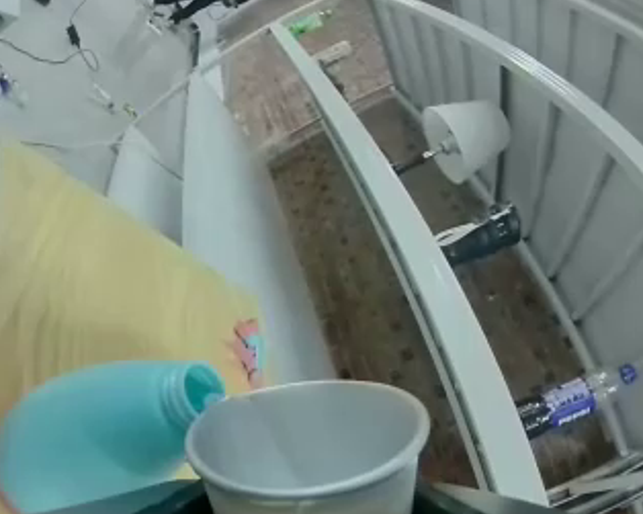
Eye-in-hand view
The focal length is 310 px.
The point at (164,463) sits 8.9 cm from the camera.
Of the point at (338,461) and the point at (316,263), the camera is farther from the point at (316,263).
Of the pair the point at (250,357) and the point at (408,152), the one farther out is the point at (408,152).
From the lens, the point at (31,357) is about 15.1 cm away.
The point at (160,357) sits 26.1 cm from the camera.
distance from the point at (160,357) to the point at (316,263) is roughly 109.7 cm
